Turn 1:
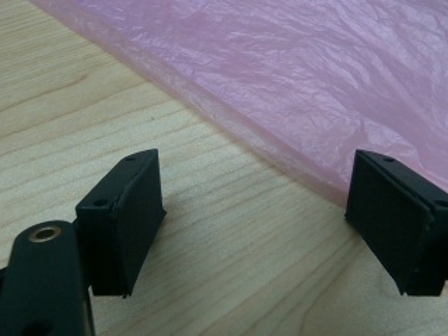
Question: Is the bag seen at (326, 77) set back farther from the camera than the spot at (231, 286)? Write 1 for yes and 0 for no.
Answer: 1

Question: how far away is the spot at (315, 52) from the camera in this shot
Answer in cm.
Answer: Roughly 14.4 centimetres.

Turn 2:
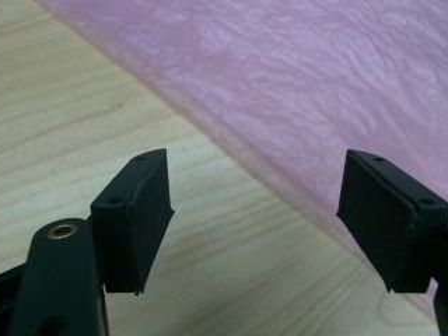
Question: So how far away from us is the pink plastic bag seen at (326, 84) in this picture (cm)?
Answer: It's 16.3 centimetres away.

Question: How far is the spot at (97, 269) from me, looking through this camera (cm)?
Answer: Roughly 6.0 centimetres from the viewpoint.

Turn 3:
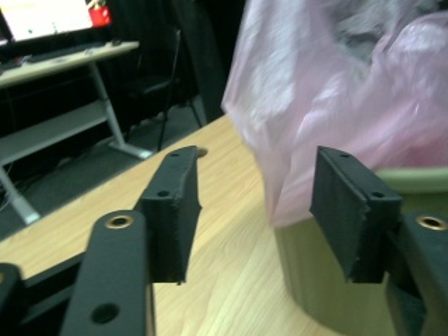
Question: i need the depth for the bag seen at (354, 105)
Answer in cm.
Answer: Roughly 17.9 centimetres from the viewpoint.

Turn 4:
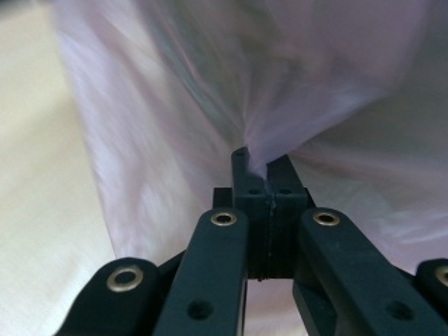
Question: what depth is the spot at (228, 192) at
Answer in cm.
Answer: The camera is 11.6 centimetres from the spot at (228, 192).

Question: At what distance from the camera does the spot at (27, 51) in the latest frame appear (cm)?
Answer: Around 34.0 centimetres.

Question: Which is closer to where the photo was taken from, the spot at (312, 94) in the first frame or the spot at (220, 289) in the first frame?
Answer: The spot at (220, 289) in the first frame, by the look of it.

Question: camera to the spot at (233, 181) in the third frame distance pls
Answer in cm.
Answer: Estimated at 53.5 centimetres.

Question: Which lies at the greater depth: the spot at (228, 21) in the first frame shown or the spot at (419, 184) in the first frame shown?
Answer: The spot at (228, 21) in the first frame shown is further.

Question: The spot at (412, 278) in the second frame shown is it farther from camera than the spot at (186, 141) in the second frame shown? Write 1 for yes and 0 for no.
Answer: 0

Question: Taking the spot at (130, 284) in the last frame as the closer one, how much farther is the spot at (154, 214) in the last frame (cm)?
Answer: Something like 14.2 centimetres.

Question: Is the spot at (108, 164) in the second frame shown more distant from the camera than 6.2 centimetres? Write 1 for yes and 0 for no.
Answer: 1

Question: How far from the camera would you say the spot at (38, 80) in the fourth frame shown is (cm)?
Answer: Maybe 30.5 centimetres.

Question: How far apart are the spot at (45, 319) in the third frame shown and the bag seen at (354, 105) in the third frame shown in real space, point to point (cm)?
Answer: They're about 17.7 centimetres apart.

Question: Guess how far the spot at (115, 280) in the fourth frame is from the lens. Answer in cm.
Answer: The spot at (115, 280) in the fourth frame sits about 6.0 centimetres away.

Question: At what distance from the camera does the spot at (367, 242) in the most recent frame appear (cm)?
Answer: Approximately 6.7 centimetres.

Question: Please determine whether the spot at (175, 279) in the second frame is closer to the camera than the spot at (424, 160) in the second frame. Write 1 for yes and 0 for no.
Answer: 1

